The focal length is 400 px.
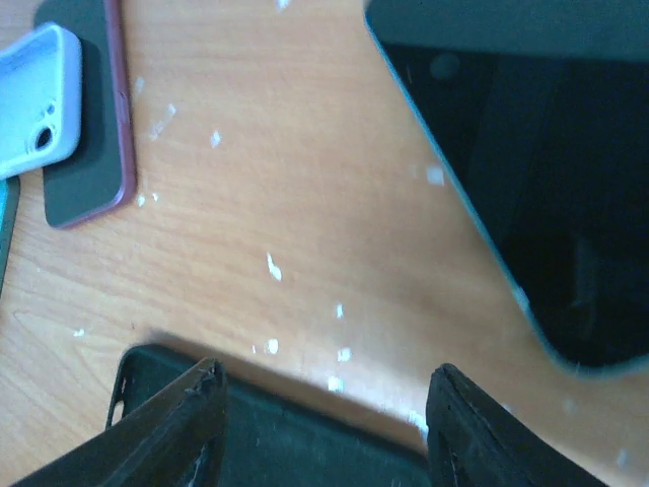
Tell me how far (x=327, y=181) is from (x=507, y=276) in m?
0.07

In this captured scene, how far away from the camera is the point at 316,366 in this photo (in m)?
0.15

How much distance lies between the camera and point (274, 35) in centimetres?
17.5

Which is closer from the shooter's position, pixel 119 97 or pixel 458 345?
pixel 458 345

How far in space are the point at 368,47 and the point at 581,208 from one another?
0.317 ft

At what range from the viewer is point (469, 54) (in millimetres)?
129

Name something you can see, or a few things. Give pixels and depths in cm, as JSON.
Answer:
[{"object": "black case", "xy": [274, 431], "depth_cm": 15.2}]

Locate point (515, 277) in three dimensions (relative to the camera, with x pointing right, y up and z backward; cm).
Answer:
(5.7, -1.1, -11.7)

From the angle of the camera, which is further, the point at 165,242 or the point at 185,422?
the point at 165,242

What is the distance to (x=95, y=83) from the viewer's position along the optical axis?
21.5cm

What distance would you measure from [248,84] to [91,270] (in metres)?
0.13

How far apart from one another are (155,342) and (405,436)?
123 mm

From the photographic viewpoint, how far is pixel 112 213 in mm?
213

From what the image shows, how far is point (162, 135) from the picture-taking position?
0.20 metres

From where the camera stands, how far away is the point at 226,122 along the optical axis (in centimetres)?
18.3

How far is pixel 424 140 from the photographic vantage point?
5.54 inches

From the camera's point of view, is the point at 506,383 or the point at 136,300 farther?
the point at 136,300

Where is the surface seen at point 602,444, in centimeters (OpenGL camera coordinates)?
(7.8, -5.7, -11.0)
